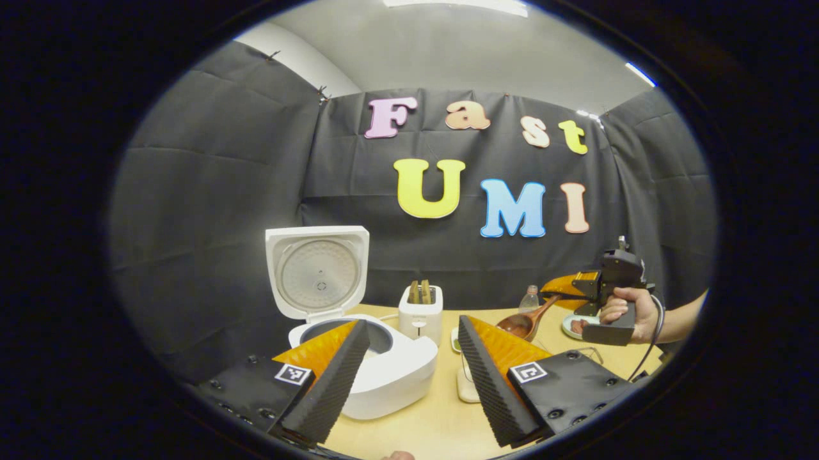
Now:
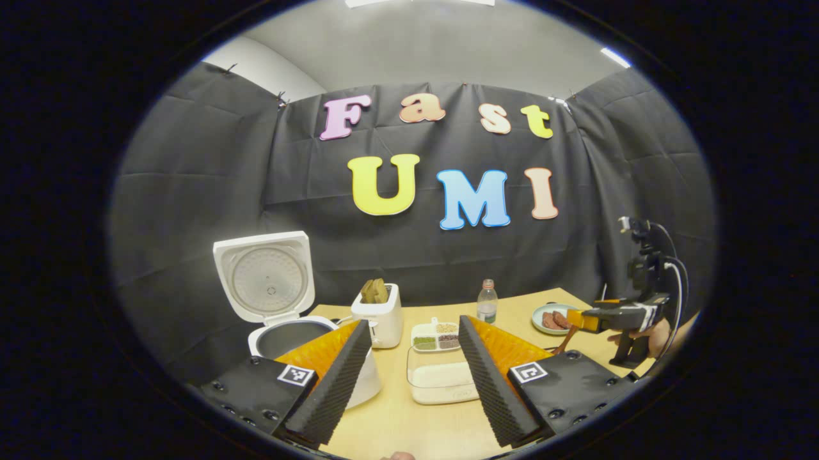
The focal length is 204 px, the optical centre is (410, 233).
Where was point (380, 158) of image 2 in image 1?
[426, 162]
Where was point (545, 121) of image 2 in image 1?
[580, 137]
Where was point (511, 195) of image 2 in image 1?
[548, 207]
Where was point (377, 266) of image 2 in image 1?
[415, 268]
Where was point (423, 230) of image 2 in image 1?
[464, 236]
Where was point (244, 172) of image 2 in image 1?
[284, 163]
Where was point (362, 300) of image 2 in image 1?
[409, 300]
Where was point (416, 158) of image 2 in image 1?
[461, 165]
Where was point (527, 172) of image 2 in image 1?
[563, 187]
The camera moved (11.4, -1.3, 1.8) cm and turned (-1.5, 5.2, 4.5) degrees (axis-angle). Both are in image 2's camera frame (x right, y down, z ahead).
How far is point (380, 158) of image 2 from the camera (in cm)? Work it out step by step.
Match in image 1: (426, 162)
Lens distortion: too large to triangulate
Estimated depth ≈ 95.2 cm
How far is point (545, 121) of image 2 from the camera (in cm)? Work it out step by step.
Match in image 1: (580, 137)
Lens distortion: too large to triangulate
Estimated depth ≈ 87.8 cm
